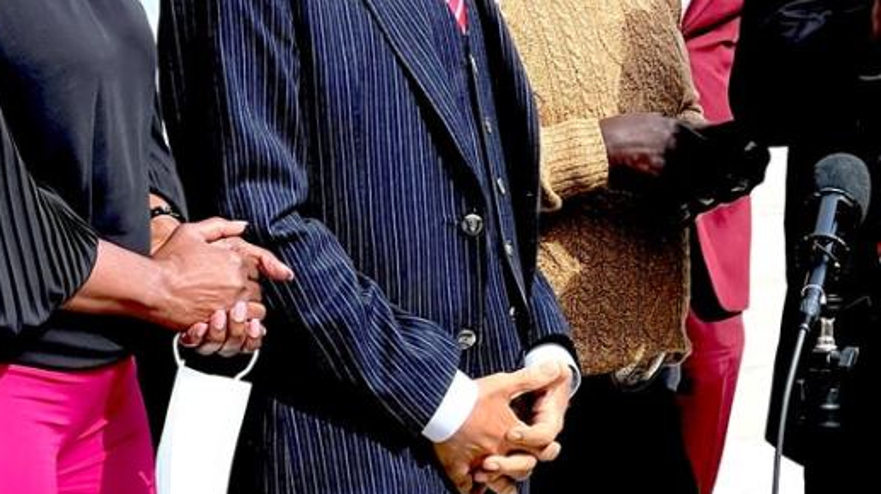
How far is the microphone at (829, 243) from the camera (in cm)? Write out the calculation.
Opposite edges: (841, 153), (809, 334)
Real size across the line of sight ≈ 25.0 cm
Size in pixels = √((841 − 809)² + (334 − 153)²) = 184 px
Focal length ≈ 2420 px
Depth = focal length × real size / size in pixels = 2420 × 25.0 / 184 = 328.8 cm
